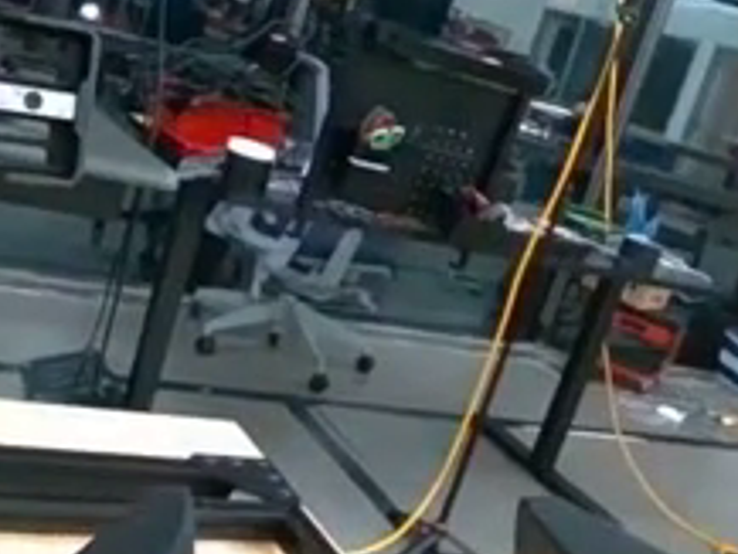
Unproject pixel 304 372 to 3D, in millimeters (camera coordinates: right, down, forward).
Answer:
(-218, 316, 3601)

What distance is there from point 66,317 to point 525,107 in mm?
1644

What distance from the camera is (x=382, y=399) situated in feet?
11.99

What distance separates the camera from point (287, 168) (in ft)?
7.97

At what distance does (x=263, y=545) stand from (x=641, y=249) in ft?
8.29

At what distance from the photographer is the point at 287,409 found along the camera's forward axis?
3339mm

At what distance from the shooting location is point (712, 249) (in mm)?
5215

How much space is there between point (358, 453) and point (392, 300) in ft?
2.83

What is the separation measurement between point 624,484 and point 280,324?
4.030 feet

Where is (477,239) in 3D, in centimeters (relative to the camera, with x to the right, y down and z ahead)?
(24.6, -8.3, 259.0)

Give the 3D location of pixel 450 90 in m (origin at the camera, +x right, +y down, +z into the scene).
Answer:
(0.169, -0.398, 2.413)

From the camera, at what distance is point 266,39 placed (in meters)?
3.19

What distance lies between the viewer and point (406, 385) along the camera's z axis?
3786mm

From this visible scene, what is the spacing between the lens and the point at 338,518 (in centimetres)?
271.9

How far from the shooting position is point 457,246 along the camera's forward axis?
2.56 meters

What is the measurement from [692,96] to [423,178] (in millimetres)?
2796

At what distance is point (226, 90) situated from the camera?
2751 millimetres
